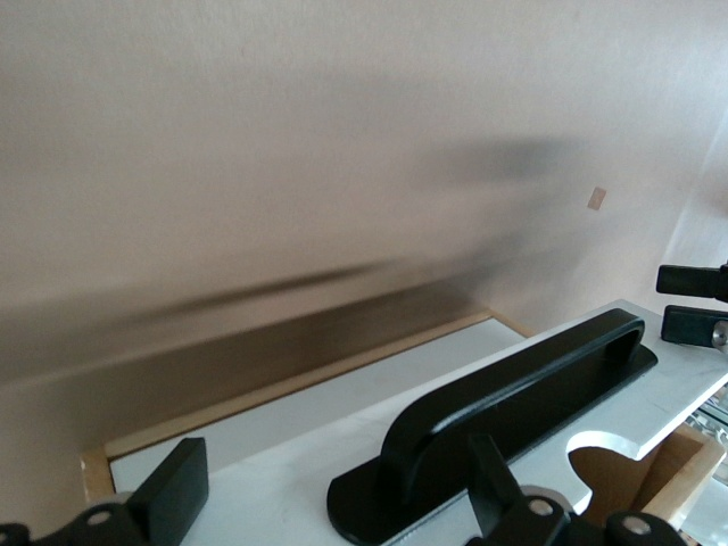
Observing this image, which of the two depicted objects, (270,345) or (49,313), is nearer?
(49,313)

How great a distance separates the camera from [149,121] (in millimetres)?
199

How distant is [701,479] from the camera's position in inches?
10.43

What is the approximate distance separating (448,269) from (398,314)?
5.9cm

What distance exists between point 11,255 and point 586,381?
0.273m

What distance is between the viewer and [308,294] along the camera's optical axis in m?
0.296

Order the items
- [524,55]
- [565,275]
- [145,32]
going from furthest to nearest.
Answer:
[565,275] > [524,55] > [145,32]

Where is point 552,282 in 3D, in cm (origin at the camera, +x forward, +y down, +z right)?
(49.7, 0.5, 20.9)

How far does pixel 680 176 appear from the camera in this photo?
59.4 centimetres

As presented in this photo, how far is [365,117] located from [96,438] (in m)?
0.243

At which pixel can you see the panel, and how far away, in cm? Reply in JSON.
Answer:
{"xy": [283, 455], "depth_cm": 16.9}

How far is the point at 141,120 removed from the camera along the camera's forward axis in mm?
197

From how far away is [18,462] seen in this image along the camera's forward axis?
0.227 metres

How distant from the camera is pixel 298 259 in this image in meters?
0.280

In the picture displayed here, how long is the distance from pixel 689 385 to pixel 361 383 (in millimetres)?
200

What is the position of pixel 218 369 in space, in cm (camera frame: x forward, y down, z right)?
(27.8, 5.8, -9.4)

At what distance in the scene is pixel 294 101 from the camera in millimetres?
236

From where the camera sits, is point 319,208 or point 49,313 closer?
point 49,313
